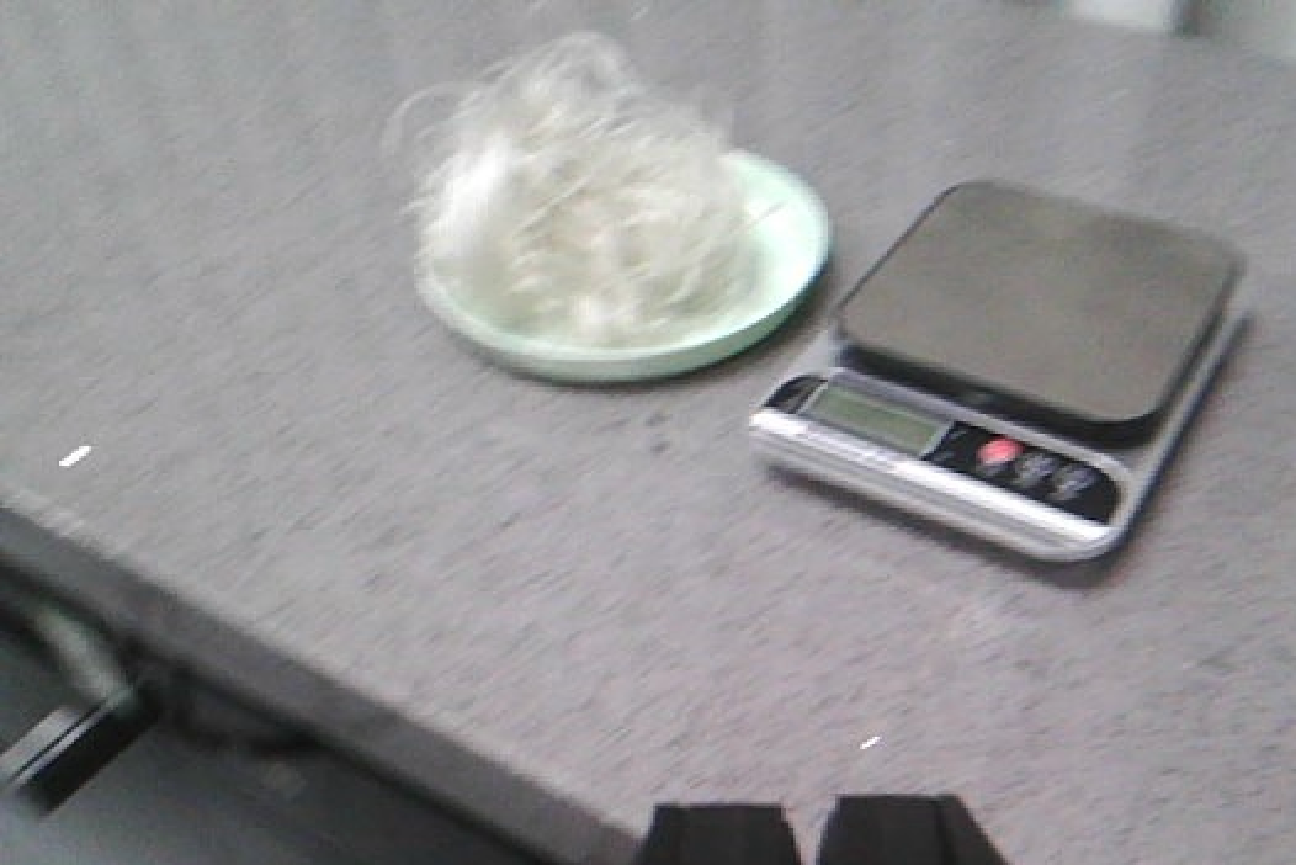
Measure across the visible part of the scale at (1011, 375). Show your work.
Actual span ≈ 14.2 cm
Edges: (847, 297), (1188, 421)
Span in pixels = √((1188 − 847)² + (421 − 297)²) = 363 px
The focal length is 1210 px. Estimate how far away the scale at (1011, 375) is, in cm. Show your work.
Depth = focal length × actual span / span in pixels = 1210 × 14.2 / 363 = 47.3 cm
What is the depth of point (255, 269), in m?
0.58
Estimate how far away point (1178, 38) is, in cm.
76.5
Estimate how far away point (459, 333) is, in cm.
54.4
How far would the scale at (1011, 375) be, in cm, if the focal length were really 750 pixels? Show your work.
Depth = focal length × actual span / span in pixels = 750 × 14.2 / 363 = 29.3 cm
